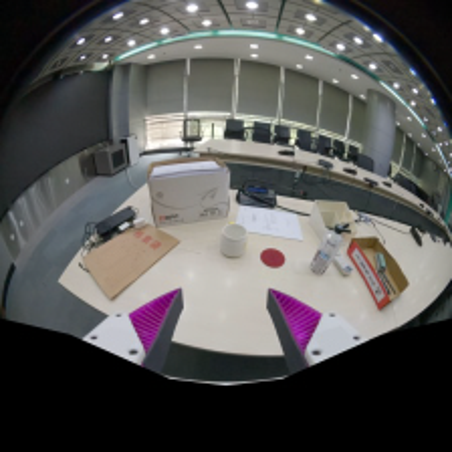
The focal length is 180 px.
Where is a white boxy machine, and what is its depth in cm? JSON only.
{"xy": [190, 192], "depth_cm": 65.4}
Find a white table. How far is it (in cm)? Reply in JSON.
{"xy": [202, 283], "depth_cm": 50.6}
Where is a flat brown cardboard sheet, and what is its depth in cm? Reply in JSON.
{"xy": [130, 261], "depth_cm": 53.7}
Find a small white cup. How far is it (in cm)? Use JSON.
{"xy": [235, 241], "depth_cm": 55.4}
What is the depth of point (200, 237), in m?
0.67
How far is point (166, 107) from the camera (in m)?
4.01
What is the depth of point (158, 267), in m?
0.54
